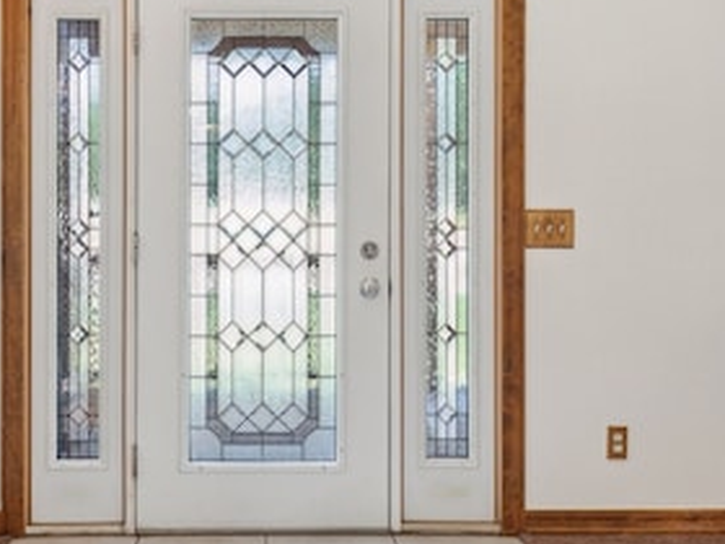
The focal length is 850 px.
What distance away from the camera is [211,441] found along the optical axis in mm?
2898

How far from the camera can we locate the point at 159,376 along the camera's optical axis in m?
2.85

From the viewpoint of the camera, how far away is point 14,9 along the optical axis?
2642 millimetres

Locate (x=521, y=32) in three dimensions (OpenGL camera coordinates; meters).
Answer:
(0.52, 0.80, -2.84)

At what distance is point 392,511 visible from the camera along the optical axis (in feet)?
9.76

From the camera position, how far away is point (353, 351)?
2.91 meters

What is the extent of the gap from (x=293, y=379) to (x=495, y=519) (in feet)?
2.69

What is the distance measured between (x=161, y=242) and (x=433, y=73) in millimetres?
1077

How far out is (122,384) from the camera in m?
2.84

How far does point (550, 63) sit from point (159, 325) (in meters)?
1.57

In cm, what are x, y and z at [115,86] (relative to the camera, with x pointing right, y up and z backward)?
(-83, 62, -274)

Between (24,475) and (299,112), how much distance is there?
4.97 ft

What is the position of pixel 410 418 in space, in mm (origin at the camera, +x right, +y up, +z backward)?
(148, -481, -2966)

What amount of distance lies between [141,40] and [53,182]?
563 millimetres

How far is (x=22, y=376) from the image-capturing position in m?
2.78

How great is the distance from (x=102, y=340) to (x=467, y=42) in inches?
62.6

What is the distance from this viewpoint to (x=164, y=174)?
9.10 ft

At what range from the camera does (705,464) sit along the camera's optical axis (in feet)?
10.1
